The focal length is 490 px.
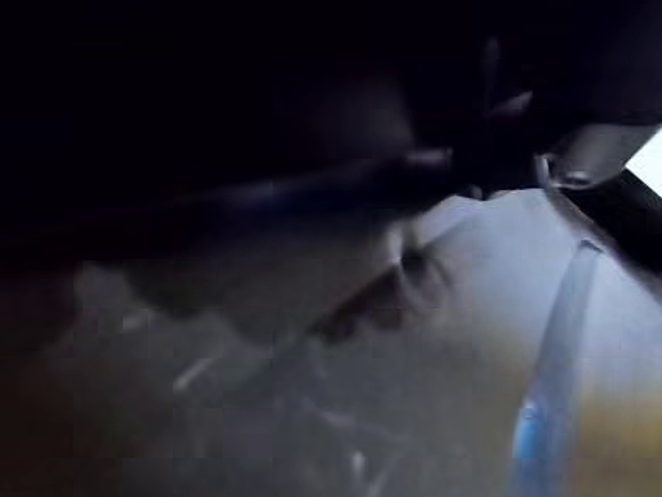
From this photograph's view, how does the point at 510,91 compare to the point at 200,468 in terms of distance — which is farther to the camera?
the point at 510,91

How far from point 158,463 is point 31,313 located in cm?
4.0

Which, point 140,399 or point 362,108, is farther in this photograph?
point 362,108

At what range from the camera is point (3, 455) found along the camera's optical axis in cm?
7.6

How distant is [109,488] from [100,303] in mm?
39

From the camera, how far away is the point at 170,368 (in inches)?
4.04

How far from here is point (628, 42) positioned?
0.106m

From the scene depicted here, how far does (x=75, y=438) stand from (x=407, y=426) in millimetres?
76

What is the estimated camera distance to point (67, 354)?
3.65 inches

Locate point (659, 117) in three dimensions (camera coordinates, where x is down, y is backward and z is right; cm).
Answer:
(-3.1, -12.5, 7.7)

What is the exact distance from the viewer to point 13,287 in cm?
9.6

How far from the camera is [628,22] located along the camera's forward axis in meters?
0.101

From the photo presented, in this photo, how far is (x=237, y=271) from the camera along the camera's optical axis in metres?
0.125

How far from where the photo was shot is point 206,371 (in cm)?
10.7

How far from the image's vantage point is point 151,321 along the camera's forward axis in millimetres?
107

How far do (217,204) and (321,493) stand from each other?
0.238 feet

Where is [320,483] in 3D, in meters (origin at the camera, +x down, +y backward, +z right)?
(0.050, -0.102, -0.002)

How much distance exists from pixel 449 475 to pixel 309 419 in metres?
0.039

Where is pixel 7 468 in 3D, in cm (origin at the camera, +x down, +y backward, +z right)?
(3.7, -7.6, -5.4)

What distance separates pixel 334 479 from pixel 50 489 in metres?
0.056

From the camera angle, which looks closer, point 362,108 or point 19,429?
point 19,429
